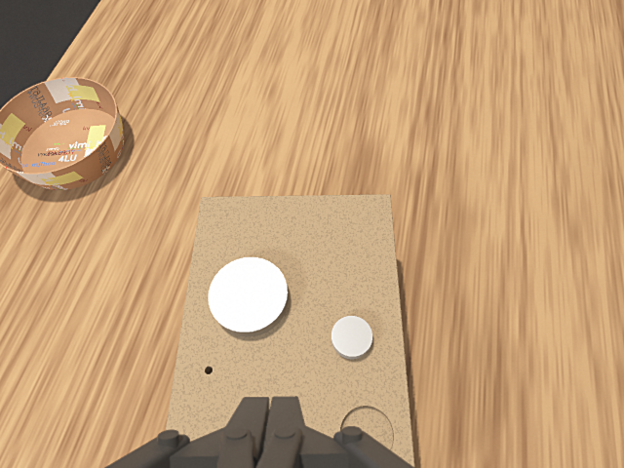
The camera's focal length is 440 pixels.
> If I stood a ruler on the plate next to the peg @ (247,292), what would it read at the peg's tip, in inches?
0.4
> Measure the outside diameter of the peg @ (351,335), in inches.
0.8
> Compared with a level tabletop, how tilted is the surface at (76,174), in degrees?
78
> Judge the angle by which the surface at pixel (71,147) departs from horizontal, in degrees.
0
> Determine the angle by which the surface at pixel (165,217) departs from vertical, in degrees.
90
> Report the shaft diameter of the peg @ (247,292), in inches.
1.7
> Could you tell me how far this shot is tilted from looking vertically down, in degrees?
28
